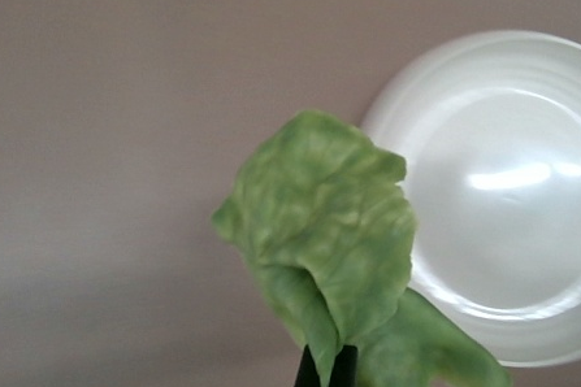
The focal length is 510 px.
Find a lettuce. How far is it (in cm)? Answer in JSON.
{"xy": [319, 218], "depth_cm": 14.3}
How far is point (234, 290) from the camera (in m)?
0.312
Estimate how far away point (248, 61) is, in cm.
31.8
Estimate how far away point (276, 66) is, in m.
0.318
